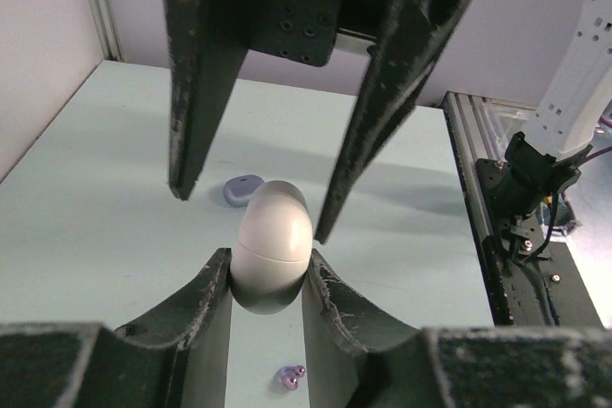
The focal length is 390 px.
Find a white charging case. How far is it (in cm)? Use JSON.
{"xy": [273, 239], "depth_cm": 11.6}
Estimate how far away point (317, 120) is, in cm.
72.1
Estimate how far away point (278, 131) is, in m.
0.69
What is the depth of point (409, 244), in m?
0.55
